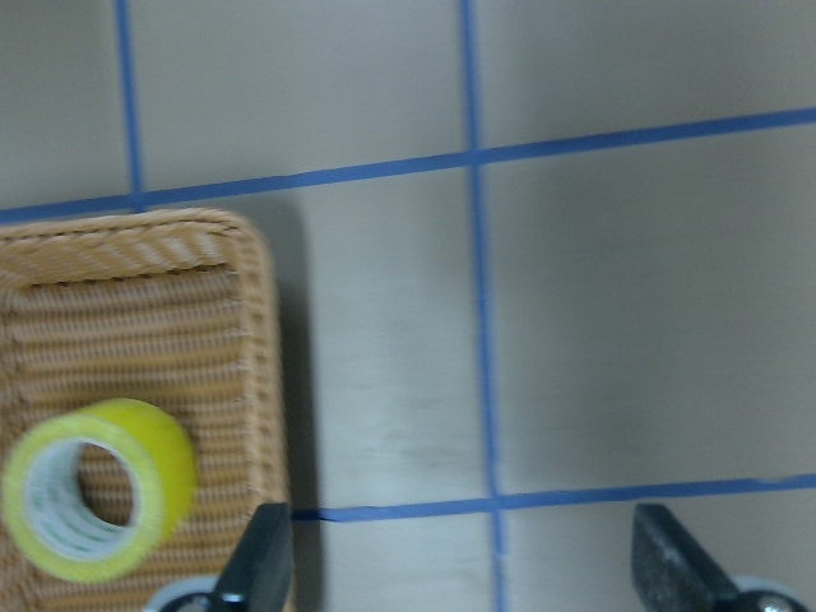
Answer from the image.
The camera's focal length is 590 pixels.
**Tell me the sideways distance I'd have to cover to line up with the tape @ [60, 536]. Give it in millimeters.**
left by 251mm

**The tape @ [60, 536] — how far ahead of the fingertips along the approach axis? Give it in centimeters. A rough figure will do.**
roughly 22cm

